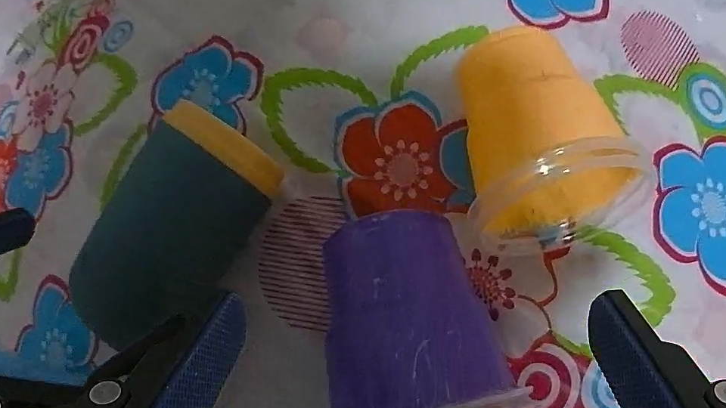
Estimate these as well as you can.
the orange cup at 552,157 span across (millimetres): 58
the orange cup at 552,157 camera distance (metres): 0.149
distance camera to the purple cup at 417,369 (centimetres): 12.9
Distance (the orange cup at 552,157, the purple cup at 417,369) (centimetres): 7.9
